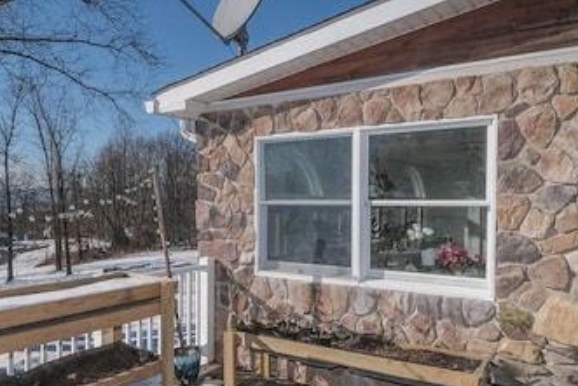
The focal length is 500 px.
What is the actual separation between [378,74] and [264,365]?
2652 millimetres

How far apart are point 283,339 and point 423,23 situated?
2550 millimetres

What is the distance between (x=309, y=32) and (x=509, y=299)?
239 cm

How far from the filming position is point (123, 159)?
77.0 ft

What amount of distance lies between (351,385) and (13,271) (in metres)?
19.3

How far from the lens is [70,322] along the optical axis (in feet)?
8.58

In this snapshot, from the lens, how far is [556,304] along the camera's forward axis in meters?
3.61

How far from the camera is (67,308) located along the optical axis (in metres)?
2.58

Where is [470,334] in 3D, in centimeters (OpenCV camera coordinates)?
(125, 102, 383)

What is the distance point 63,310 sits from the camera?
256 cm

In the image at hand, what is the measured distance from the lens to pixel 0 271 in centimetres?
1996

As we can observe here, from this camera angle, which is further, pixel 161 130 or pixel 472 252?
pixel 161 130

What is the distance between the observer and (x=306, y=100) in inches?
177

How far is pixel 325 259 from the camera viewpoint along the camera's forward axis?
179 inches

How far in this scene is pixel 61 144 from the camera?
1951cm

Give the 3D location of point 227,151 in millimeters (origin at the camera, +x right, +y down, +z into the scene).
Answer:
(-619, -397, 4882)

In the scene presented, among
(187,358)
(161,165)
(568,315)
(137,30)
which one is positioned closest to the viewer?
(568,315)

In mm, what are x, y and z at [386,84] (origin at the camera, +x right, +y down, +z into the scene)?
(700, -812, 4153)

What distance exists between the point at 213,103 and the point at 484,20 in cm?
229

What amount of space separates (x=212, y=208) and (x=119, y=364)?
82.3 inches

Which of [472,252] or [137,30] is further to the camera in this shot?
[137,30]

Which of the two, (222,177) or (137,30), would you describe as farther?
(137,30)

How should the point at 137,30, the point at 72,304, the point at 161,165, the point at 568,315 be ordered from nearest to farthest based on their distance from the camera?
the point at 72,304
the point at 568,315
the point at 137,30
the point at 161,165
